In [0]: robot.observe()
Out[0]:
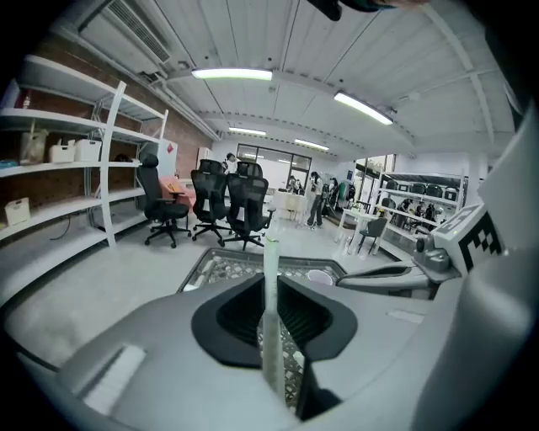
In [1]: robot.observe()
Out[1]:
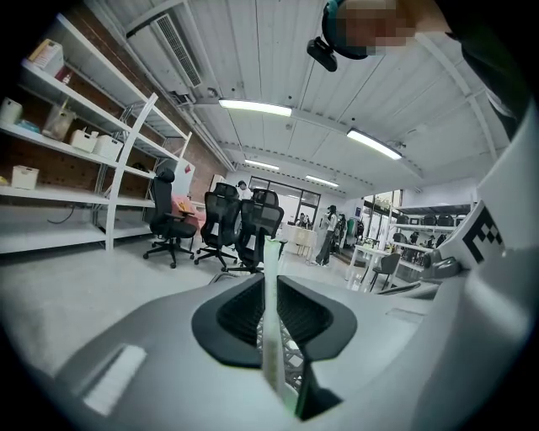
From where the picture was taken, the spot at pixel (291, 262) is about 2.67 metres away.
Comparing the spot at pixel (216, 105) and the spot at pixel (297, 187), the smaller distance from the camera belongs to the spot at pixel (216, 105).
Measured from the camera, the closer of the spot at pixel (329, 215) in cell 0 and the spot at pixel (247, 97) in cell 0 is the spot at pixel (247, 97) in cell 0.
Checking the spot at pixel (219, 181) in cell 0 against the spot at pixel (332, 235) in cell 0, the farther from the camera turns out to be the spot at pixel (332, 235) in cell 0.
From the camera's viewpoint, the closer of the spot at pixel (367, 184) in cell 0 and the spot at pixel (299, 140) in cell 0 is the spot at pixel (299, 140) in cell 0.
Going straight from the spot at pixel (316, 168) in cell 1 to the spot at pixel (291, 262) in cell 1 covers 3.03 metres.
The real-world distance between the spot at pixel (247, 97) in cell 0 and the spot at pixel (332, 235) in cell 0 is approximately 3.99 metres.
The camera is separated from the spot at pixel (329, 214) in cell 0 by 4.98 metres.
